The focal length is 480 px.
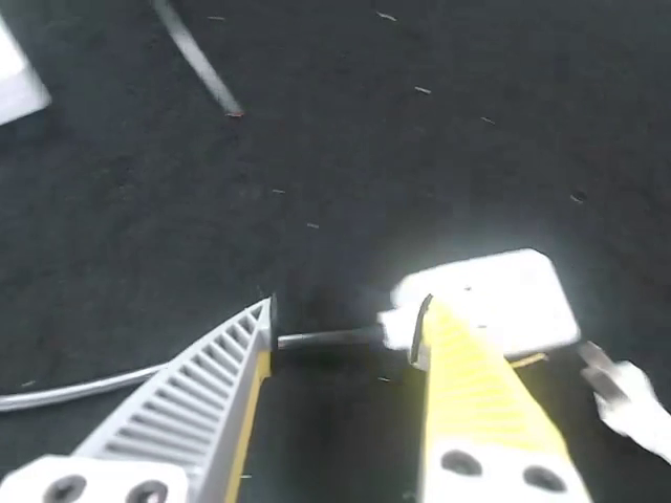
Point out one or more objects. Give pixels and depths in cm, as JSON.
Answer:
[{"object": "socket", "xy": [485, 299], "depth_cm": 14.6}]

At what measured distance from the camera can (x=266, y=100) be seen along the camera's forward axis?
0.189m

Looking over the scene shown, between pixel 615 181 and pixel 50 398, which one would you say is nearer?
pixel 50 398

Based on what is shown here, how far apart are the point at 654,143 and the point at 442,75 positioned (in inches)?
3.75

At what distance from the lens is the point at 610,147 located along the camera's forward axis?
200mm

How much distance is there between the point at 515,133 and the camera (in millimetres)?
197

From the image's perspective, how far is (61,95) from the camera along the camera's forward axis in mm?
178

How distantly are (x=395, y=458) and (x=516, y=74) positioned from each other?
166mm

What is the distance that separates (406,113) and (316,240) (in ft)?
0.226

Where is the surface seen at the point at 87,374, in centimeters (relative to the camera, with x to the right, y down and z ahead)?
(-7.0, 3.8, 14.2)

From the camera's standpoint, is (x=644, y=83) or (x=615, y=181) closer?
(x=615, y=181)

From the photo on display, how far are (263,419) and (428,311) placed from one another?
6.3cm

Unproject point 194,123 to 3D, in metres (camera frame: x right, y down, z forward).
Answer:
(-0.048, -0.046, 0.180)

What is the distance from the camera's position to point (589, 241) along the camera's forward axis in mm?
181

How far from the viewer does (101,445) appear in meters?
0.078

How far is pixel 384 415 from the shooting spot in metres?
0.148

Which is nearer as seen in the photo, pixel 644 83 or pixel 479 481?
pixel 479 481

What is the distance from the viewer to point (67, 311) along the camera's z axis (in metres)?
0.148
